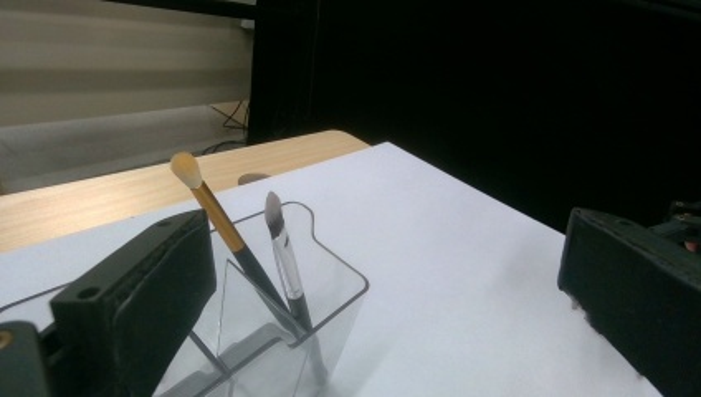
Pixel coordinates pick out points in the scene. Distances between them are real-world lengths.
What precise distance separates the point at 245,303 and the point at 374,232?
0.686 feet

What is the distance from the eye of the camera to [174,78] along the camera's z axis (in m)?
1.451

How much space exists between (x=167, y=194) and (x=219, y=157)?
0.103 metres

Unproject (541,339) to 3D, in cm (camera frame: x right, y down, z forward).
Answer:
(16.0, 11.9, 29.9)

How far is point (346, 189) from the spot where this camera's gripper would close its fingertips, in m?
0.315

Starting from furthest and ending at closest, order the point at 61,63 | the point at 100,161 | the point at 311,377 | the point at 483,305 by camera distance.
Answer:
the point at 100,161, the point at 61,63, the point at 483,305, the point at 311,377

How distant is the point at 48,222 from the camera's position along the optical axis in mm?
293

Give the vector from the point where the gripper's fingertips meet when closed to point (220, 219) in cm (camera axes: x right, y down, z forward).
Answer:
(-6.5, 0.1, 3.8)

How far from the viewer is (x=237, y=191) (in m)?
0.364

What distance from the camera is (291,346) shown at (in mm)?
136

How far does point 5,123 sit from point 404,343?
141.4 cm

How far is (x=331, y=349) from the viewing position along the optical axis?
0.592 feet

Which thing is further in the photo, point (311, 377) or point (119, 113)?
point (119, 113)

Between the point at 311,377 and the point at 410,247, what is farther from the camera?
the point at 410,247

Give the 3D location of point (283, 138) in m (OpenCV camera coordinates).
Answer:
(-0.288, -0.257, 1.524)

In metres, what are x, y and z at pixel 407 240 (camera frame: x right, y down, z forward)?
(0.058, 0.043, 0.370)

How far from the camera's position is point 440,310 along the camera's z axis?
299mm

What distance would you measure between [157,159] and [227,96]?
43.1cm

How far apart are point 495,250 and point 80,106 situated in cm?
142.5

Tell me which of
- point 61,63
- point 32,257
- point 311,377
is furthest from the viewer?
point 61,63

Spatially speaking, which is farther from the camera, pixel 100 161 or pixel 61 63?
pixel 100 161

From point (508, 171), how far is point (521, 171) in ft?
0.121

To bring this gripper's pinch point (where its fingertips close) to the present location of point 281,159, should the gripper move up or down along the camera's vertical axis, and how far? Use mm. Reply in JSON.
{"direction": "up", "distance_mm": 61}

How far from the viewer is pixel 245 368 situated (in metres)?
0.113

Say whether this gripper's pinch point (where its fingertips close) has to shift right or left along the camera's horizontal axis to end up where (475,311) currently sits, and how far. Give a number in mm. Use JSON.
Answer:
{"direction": "right", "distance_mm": 97}

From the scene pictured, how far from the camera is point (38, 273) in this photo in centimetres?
22.7

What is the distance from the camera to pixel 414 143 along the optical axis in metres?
1.248
